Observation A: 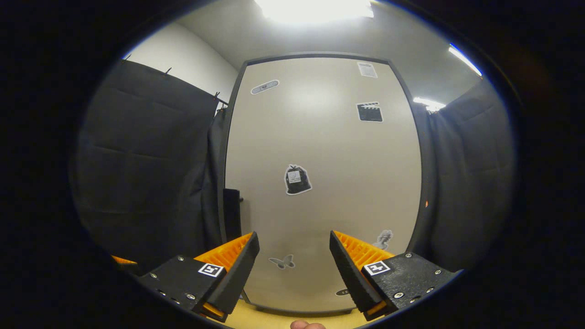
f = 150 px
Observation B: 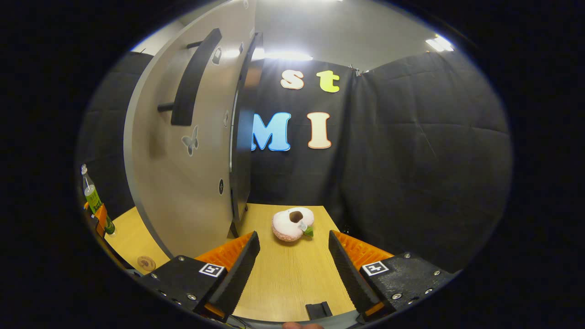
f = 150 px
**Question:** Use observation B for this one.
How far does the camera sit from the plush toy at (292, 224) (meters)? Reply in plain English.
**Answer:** The plush toy at (292, 224) appears at a camera distance of 0.504 meters.

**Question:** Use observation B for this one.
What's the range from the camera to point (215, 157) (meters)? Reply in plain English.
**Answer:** Seen from the camera, point (215, 157) lies at a depth of 0.290 meters.

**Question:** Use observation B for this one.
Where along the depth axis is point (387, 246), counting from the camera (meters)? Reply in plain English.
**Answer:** From the lens, point (387, 246) is about 0.598 meters away.

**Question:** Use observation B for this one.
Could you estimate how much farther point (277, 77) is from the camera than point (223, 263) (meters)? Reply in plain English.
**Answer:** Measured from the camera, point (277, 77) sits behind point (223, 263) by 0.900 meters.

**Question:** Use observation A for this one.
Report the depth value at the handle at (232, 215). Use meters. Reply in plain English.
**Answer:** The handle at (232, 215) has a depth from the camera of 0.208 meters.

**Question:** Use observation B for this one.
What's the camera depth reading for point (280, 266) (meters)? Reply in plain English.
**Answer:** The distance from the camera to point (280, 266) is 0.377 meters.

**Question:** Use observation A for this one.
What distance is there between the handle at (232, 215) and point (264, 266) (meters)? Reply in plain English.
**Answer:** A straight line from the handle at (232, 215) to point (264, 266) would be 0.140 meters long.

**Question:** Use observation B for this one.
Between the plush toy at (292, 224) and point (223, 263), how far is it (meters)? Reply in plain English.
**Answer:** Between point (223, 263) and the plush toy at (292, 224), the distance is 0.455 meters.

